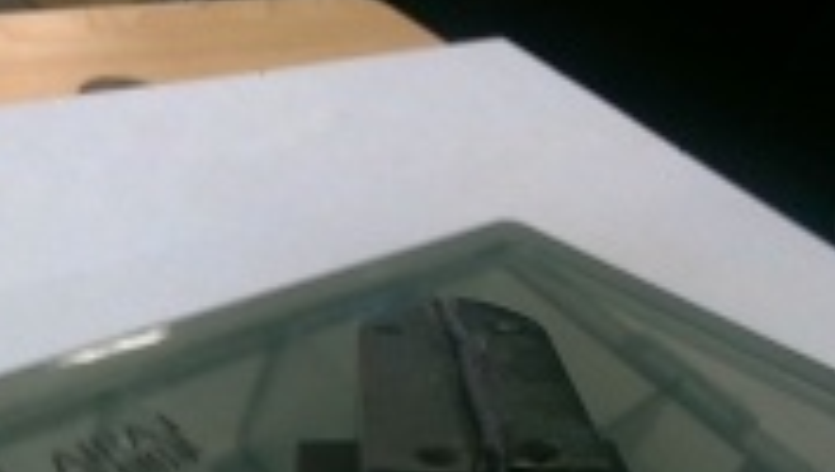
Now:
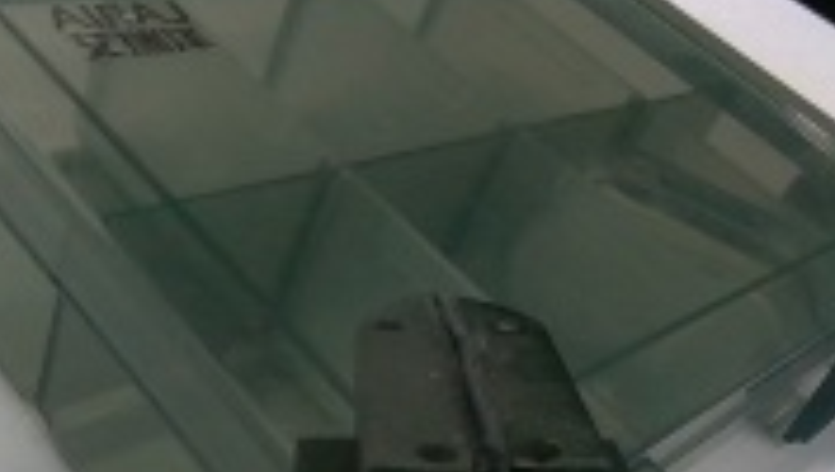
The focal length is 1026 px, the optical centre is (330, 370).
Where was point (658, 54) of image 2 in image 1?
[606, 356]
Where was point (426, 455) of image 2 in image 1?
on the gripper
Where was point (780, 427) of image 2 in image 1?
out of view
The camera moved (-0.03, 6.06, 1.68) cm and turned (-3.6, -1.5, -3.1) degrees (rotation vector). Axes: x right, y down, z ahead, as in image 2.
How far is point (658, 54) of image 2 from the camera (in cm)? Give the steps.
In image 1: (606, 356)
Lens distortion: small
Corrected for the turn = (606, 356) rotated by (3.6, 1.5, 3.1) degrees = (638, 307)
Parallax in y = 307 - 54 = 253 px
Pixels from centre = 307 - 370 = -63 px
Depth = (focal length · move down - pixels from centre · move ahead) / parallax = (1026 · 6.06 - (-63) · 1.68) / 253 = (6217.56 - (-105.84)) / 253 = 6323.4 / 253 = 25.0 cm
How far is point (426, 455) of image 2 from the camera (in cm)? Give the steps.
In image 1: it moves with the camera, so can't triangulate
Depth ≈ 8.6 cm
